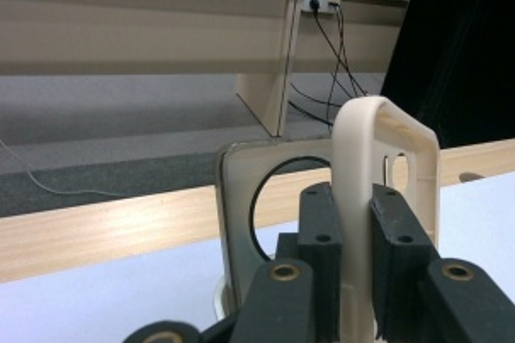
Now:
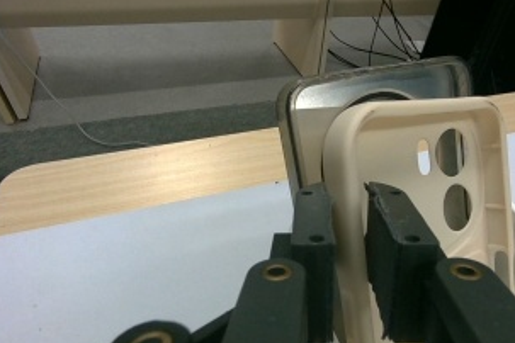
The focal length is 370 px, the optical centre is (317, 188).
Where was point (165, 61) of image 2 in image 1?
[127, 110]
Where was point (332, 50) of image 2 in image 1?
[293, 101]
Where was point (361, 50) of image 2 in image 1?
[320, 102]
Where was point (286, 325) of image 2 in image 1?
on the gripper
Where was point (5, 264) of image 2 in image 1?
out of view
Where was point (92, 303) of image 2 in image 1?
out of view
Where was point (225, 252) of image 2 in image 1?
[169, 306]
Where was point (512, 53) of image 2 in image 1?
[456, 108]
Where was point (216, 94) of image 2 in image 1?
[178, 142]
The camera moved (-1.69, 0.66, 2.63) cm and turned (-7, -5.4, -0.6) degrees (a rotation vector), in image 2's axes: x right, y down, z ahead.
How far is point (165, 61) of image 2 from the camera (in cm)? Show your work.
Match in image 1: (127, 110)
Lens distortion: small
With the camera's turn undone = (127, 110) rotated by (7, 5.4, 0.6) degrees = (165, 64)
Disparity in y = 64 - 61 = 3 px, too small to triangulate
Estimated depth ≈ 179.0 cm
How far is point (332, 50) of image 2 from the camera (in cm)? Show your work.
Match in image 1: (293, 101)
Lens distortion: small
With the camera's turn undone = (293, 101) rotated by (7, 5.4, 0.6) degrees = (329, 52)
Disparity in x = 329 - 332 = -3 px, too small to triangulate
Estimated depth ≈ 198.9 cm
